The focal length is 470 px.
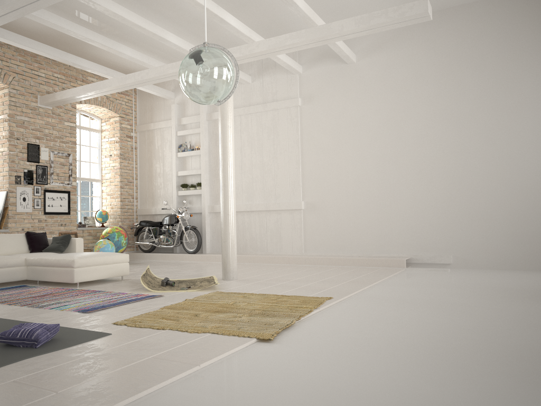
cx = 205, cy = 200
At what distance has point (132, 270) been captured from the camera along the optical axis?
9188 mm

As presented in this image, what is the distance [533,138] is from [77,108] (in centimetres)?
961

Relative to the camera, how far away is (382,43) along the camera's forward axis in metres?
9.34

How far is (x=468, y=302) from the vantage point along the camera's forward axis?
501 cm

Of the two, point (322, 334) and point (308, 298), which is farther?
point (308, 298)

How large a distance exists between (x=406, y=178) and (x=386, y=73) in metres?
2.12

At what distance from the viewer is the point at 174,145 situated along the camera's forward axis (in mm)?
11845

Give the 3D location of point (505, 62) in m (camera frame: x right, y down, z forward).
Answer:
(5.22, -2.41, 8.20)

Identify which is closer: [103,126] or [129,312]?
[129,312]

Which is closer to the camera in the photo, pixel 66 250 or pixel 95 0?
pixel 95 0

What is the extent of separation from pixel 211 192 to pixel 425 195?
4.75 m

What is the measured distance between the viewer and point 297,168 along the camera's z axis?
33.5 ft

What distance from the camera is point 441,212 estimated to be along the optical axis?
867 cm

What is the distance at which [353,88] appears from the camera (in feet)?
31.6

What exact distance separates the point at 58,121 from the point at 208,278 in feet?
18.3

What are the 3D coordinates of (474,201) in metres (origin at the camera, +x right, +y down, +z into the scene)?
(4.78, 0.02, 8.39)

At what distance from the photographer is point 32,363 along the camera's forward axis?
3.00 m

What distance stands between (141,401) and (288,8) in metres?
7.93

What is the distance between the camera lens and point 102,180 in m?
12.4

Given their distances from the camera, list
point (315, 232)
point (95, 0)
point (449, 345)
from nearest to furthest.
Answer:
point (449, 345)
point (95, 0)
point (315, 232)

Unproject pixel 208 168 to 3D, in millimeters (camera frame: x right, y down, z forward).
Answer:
(82, -782, 11450)

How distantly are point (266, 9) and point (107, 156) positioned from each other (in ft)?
18.8

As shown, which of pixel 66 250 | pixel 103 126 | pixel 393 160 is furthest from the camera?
pixel 103 126
